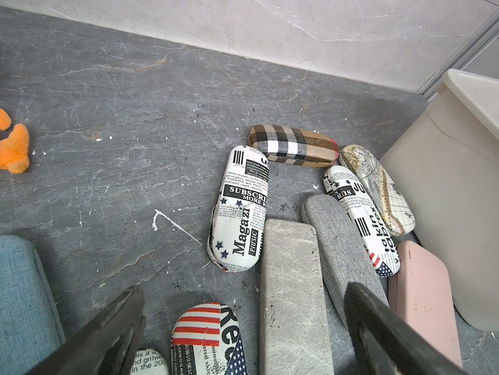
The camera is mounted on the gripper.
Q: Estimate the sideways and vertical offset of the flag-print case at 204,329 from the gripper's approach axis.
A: 3.5 centimeters to the left, then 10.7 centimeters down.
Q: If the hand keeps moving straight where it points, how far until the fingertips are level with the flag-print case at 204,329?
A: Around 5.1 centimeters.
